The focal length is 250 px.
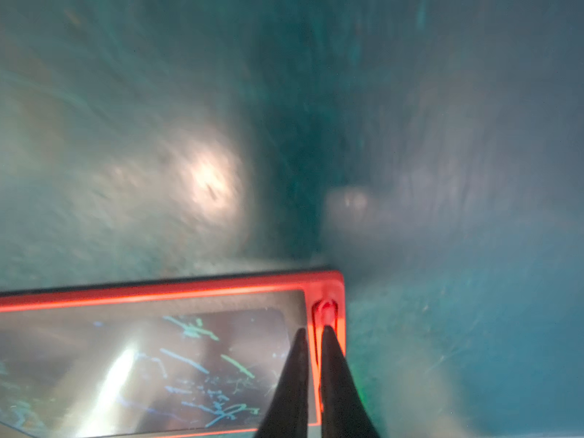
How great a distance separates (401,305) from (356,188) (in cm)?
6.2

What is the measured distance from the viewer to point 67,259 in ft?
0.281

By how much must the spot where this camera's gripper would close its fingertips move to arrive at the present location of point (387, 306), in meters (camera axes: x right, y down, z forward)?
(0.034, -0.010, 0.008)

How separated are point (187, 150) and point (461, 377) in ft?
0.634

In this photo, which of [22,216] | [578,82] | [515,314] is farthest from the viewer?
[515,314]

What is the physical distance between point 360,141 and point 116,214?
0.073 meters

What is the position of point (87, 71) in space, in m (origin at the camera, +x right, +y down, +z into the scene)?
(-0.044, -0.030, 0.054)

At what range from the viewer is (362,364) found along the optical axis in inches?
5.31

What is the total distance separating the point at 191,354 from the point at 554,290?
0.162 m

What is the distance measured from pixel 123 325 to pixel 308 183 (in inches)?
3.49

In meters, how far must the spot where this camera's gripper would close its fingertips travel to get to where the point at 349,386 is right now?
0.030

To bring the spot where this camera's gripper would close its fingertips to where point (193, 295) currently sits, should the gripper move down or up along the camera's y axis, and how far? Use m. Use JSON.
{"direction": "up", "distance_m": 0.021}

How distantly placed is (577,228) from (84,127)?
157 millimetres

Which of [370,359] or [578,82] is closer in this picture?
[578,82]

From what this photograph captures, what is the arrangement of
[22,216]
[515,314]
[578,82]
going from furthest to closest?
[515,314] > [22,216] > [578,82]

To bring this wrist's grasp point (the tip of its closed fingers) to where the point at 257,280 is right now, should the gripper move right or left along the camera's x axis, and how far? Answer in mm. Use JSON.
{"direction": "left", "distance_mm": 20}

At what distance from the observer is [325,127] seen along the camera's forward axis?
2.41 inches

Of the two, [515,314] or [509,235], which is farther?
[515,314]

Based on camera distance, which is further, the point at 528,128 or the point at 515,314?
the point at 515,314

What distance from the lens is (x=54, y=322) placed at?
10.0 cm

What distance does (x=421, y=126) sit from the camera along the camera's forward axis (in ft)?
0.199

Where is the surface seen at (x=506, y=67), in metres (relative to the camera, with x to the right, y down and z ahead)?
(0.051, -0.033, 0.052)

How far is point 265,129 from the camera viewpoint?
0.202 feet

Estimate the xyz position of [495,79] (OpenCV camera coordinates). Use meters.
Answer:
(0.049, -0.031, 0.054)

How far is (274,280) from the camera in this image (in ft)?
0.293

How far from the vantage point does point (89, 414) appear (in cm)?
14.7

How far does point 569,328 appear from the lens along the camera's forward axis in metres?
0.122
